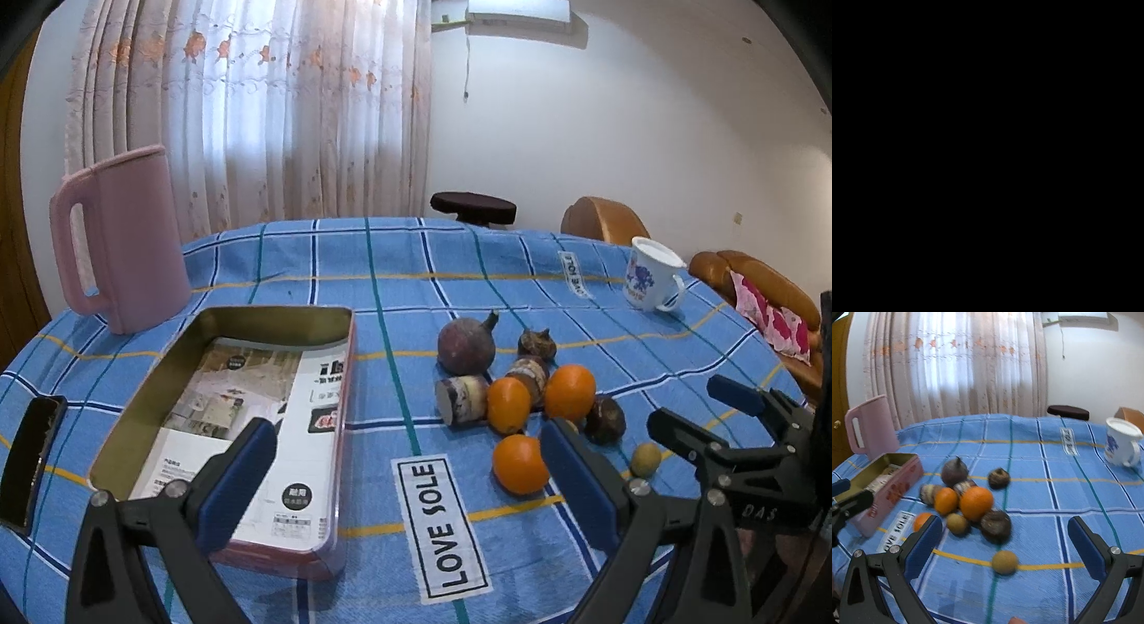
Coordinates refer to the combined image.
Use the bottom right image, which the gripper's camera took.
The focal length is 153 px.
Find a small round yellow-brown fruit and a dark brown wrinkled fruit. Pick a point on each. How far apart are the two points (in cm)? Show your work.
Small round yellow-brown fruit: at (1004, 562), depth ≈ 12.9 cm
Dark brown wrinkled fruit: at (995, 526), depth ≈ 16.7 cm
Gap across the image ≈ 2.8 cm
Depth gap = 16.7 - 12.9 = 3.8 cm
Straight-line distance = sqrt(gap across the image^2 + depth gap^2) = sqrt(2.8^2 + 3.8^2) = 4.7 cm
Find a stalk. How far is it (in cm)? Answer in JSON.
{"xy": [954, 471], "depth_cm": 24.0}
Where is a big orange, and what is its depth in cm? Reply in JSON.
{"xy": [976, 503], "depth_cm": 17.8}
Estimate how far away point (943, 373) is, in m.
1.019
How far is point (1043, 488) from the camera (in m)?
0.245
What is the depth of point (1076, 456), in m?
0.337
